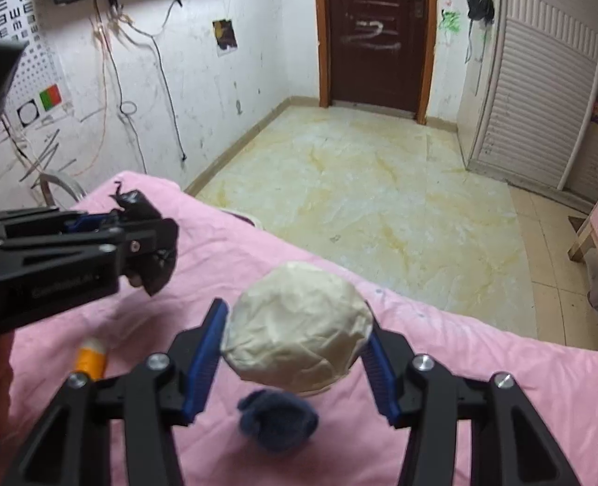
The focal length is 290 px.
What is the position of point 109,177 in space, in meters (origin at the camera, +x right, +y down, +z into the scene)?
(-0.733, -0.256, 0.921)

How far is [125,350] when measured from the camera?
6.12 inches

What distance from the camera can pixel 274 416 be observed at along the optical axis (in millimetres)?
112

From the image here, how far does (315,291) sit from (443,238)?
1301 millimetres

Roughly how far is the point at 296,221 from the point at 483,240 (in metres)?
0.92

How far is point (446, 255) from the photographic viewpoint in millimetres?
1144

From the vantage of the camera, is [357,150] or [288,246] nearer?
[288,246]

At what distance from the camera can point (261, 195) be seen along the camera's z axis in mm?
1462

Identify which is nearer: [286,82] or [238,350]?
[238,350]

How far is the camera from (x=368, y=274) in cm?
110.4

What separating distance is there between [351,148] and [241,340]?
71.50 inches

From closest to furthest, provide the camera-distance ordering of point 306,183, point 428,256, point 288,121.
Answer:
point 428,256 < point 306,183 < point 288,121

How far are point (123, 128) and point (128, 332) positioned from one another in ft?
3.52

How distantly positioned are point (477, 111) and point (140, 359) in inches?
74.08

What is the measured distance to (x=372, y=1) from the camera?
149.5 cm

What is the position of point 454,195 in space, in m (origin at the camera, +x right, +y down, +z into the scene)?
(0.862, -0.260, 1.417)

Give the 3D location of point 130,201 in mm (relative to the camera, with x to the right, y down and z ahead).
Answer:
(-94, -23, 141)

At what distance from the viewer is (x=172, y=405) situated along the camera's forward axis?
0.199 feet

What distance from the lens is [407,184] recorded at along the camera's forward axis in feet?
4.87

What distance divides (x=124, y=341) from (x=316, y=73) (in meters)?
2.42

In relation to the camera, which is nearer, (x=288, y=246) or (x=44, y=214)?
(x=44, y=214)

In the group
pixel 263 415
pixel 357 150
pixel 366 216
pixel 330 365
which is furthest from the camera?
pixel 357 150

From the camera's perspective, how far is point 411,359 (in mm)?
76
